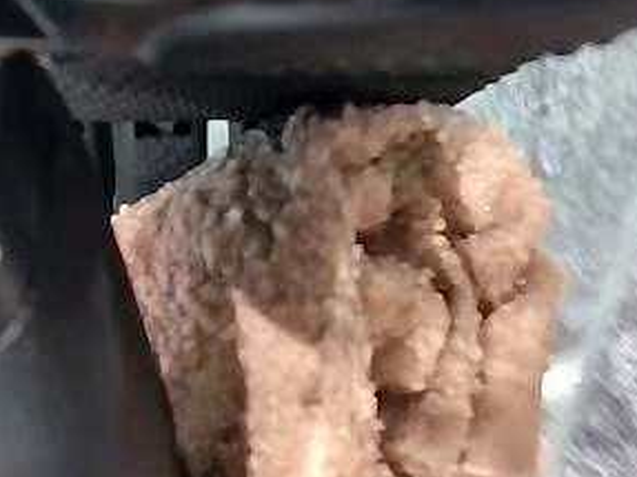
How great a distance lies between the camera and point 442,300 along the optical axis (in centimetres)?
8.2

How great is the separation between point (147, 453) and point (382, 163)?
44 mm

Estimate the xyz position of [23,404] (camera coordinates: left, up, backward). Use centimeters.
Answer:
(2.5, -1.4, -5.2)

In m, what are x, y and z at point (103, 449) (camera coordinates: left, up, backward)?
(0.020, -0.020, -0.060)

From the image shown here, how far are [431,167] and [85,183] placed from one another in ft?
0.143

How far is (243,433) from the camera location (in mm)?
78

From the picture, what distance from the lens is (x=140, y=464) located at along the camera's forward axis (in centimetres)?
6.5

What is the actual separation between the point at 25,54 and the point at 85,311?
2.2 cm

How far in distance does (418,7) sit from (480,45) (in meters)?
0.010

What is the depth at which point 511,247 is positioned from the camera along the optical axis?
88mm

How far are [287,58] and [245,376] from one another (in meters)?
0.036

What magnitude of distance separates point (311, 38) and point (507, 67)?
0.077ft

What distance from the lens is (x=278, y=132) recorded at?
0.271 ft

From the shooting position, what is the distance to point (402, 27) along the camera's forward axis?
5.9 centimetres

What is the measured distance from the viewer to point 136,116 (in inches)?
3.18

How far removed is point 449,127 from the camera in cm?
8.4

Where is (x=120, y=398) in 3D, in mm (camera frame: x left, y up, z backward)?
(19, -15, -61)

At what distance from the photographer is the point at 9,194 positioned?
0.049 metres
